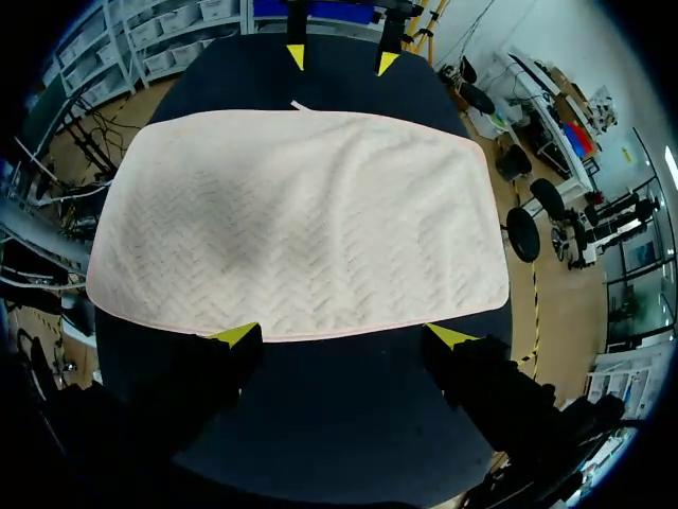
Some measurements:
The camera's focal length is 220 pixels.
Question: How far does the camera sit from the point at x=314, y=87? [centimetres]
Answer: 32.5 centimetres.

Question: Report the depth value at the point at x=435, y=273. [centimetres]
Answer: 27.8 centimetres.

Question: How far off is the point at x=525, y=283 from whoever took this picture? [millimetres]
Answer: 1175 millimetres.

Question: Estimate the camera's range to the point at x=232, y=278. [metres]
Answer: 0.231 metres.

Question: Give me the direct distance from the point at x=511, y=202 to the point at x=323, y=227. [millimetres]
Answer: 1718 millimetres.

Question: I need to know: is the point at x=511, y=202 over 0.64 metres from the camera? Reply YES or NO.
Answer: YES.

